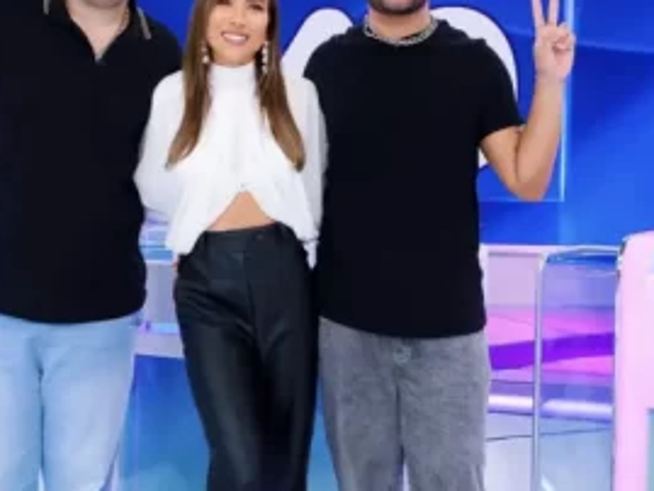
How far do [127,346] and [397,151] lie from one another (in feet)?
2.09

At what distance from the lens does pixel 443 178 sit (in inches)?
98.8

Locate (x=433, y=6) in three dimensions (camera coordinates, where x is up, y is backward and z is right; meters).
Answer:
(0.91, -5.61, 0.40)

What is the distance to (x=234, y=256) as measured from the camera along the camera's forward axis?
2.45m

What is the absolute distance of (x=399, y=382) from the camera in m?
2.57

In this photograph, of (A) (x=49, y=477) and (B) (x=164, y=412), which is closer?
(A) (x=49, y=477)

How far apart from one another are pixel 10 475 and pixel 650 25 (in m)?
3.82

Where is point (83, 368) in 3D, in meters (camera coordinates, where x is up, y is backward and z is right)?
(-0.22, -2.64, -0.44)

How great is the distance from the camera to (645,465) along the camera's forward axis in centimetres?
332

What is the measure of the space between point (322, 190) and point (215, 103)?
243 millimetres

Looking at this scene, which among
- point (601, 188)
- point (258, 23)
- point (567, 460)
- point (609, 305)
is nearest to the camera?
point (258, 23)

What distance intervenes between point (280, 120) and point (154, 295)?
0.90 meters

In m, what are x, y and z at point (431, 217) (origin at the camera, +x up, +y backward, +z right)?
(0.05, -2.50, 0.18)

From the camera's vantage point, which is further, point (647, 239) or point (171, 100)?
point (647, 239)

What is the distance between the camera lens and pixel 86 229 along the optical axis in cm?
257

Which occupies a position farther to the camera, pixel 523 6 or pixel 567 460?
pixel 523 6

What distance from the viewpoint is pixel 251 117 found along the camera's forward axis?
2.48 metres

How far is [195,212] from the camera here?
2.47m

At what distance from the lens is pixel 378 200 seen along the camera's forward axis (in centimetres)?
250

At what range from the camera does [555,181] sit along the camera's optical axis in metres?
5.71

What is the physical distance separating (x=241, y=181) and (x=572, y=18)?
11.4 ft

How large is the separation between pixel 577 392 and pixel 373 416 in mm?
3366

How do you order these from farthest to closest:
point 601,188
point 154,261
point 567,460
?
point 601,188, point 567,460, point 154,261
